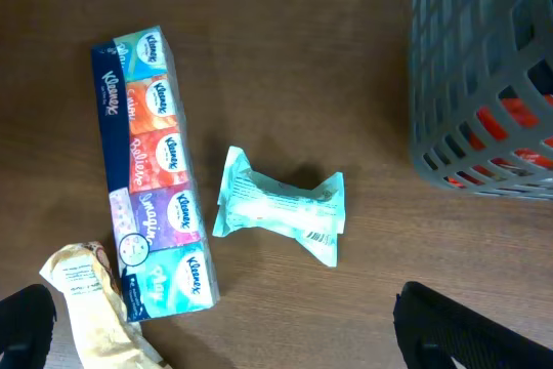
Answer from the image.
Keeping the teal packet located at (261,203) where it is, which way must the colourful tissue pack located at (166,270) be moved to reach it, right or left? right
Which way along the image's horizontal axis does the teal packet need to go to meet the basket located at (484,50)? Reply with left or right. right
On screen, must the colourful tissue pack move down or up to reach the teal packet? up
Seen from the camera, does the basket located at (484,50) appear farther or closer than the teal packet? closer
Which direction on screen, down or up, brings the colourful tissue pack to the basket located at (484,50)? up
